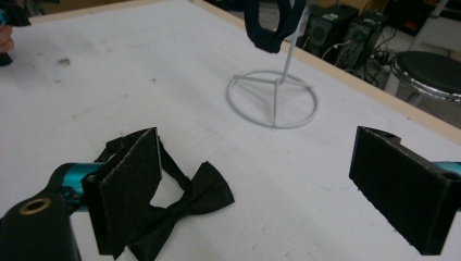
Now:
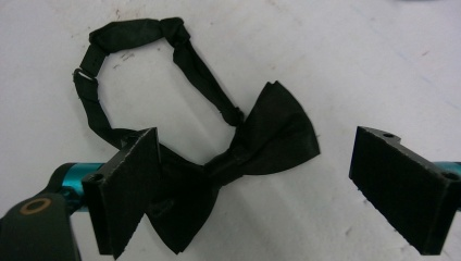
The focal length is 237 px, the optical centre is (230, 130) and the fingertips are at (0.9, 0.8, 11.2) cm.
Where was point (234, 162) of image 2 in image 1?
[184, 203]
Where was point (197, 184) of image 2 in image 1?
[162, 217]
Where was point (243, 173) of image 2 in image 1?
[189, 211]
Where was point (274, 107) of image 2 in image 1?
[206, 174]
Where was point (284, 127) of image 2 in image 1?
[212, 186]
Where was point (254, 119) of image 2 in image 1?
[195, 180]
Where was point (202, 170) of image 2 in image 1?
[166, 209]
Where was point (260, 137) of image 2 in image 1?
[198, 189]
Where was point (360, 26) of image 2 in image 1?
[254, 140]
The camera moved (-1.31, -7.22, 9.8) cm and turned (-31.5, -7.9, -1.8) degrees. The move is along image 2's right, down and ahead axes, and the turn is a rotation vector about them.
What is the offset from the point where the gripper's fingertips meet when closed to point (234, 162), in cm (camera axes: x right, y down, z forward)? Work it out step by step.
Same point in image 1: (184, 203)
Lens distortion: small
With the camera's turn undone = (184, 203) rotated by (31.5, 7.9, 1.8) degrees = (218, 68)
Parallax in y = 68 - 162 = -94 px
Pixels from centre = 68 - 130 = -62 px
Depth = (focal length × move down - pixels from centre × move ahead) / parallax = (237 × (-7.22) - (-62) × 9.8) / (-94) = (-1711.14 - (-607.6)) / (-94) = -1103.54 / (-94) = 11.7 cm
Right of the camera = (x - centre x) × depth / focal length = (234 - 230) × 11.7 / 237 = 0.2 cm
Down from the camera = (y - centre y) × depth / focal length = (162 - 130) × 11.7 / 237 = 1.6 cm
From the fingertips = (right, down, depth) - fingertips = (0.2, 1.6, 11.7) - (0.9, 0.8, 11.2) = (-0.7, 0.8, 0.5) cm
If I closed now, would that point be between the fingertips? yes
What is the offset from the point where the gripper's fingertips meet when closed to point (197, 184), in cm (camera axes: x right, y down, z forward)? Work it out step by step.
Same point in image 1: (162, 217)
Lens distortion: small
With the camera's turn undone = (162, 217) rotated by (31.5, 7.9, 1.8) degrees = (198, 80)
Parallax in y = 80 - 184 = -104 px
Pixels from centre = 80 - 130 = -50 px
Depth = (focal length × move down - pixels from centre × move ahead) / parallax = (237 × (-7.22) - (-50) × 9.8) / (-104) = (-1711.14 - (-490)) / (-104) = -1221.14 / (-104) = 11.7 cm
Right of the camera = (x - centre x) × depth / focal length = (197 - 230) × 11.7 / 237 = -1.6 cm
Down from the camera = (y - centre y) × depth / focal length = (184 - 130) × 11.7 / 237 = 2.7 cm
From the fingertips = (right, down, depth) - fingertips = (-1.6, 2.7, 11.7) - (0.9, 0.8, 11.2) = (-2.5, 1.9, 0.5) cm
If I closed now, would that point be between the fingertips? no
